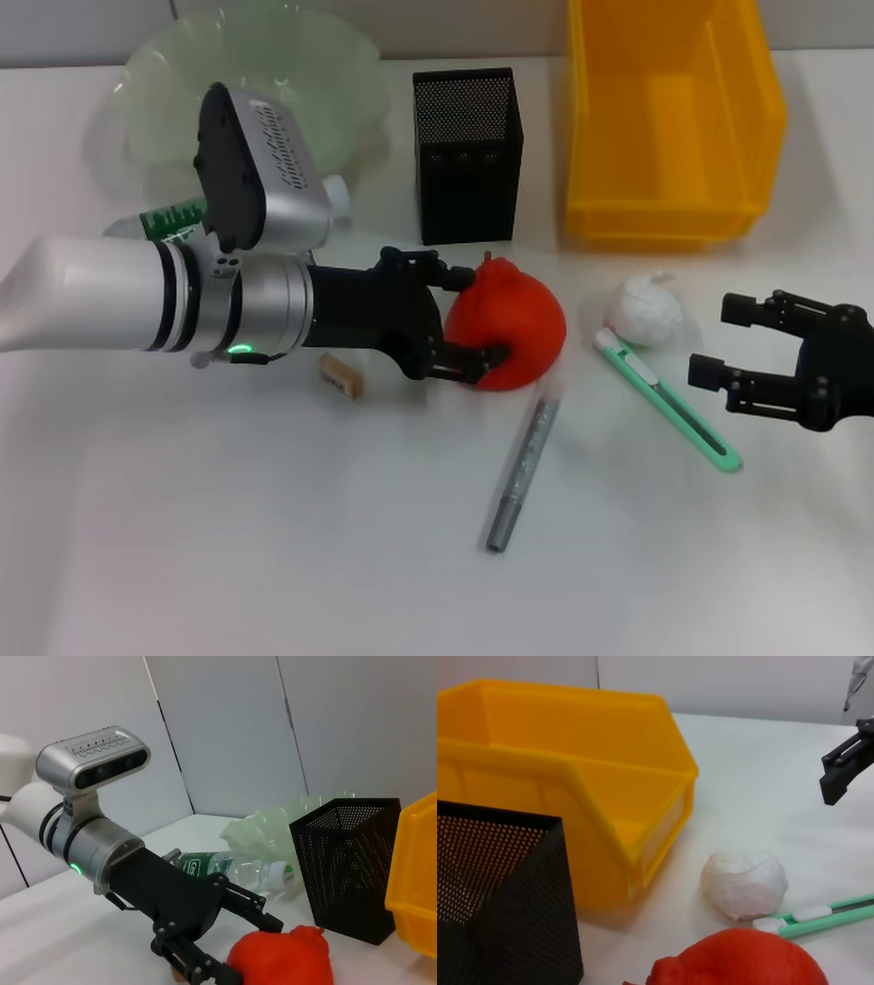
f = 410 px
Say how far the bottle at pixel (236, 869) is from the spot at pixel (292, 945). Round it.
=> approximately 0.20 meters
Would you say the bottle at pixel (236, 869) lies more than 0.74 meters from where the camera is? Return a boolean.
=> false
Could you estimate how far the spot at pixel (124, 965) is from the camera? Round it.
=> approximately 0.46 meters
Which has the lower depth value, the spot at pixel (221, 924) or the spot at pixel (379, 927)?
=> the spot at pixel (379, 927)
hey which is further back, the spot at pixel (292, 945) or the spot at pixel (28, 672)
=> the spot at pixel (28, 672)
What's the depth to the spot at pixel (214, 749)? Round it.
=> approximately 0.86 meters
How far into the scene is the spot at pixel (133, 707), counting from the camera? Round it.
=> approximately 0.92 meters
